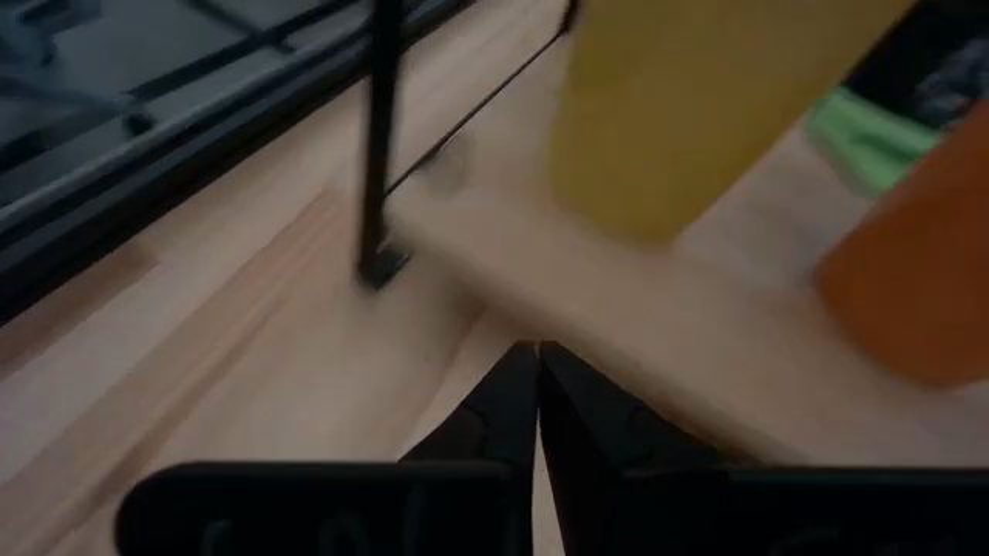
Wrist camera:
need to line up on the yellow mug near (694, 107), how much each way
Answer in metres.
0.049 metres to the right, 0.054 metres up
How far ahead of your fingertips is the yellow mug near (694, 107), counting only the way the gripper faces? Answer in metres.
0.063 metres
